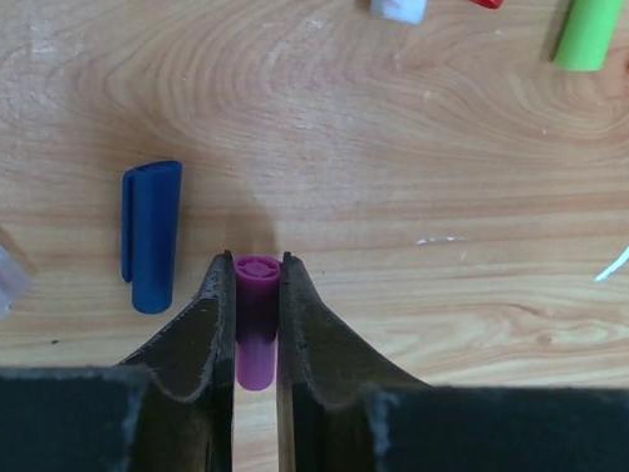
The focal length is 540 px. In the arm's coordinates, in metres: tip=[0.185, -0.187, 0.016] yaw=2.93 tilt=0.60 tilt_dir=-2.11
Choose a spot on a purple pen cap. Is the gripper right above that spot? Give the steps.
Purple pen cap: pixel (258, 270)
Where the gripper would land: (254, 256)
Error right in the image ≈ -0.005 m
Error up in the image ≈ 0.007 m, ignoring height (the point only appears below the landing spot because of the viewpoint)
Image right, in the arm's axes = (cos(yaw), sin(yaw)) = (cos(2.93), sin(2.93)) = (-0.978, 0.210)
Image up, in the arm's axes = (-sin(yaw), cos(yaw)) = (-0.210, -0.978)
Move = error right * image right + error up * image up = -0.005 * (-0.978, 0.210) + 0.007 * (-0.210, -0.978) = (0.003, -0.008) m
New position = tip + move = (0.185, -0.187) + (0.003, -0.008) = (0.188, -0.195) m
Distance to move = sqrt(0.003^2 + (-0.008)^2) = 0.009 m
Lined up (within 0.02 m)? 0.009 < 0.02, so yes
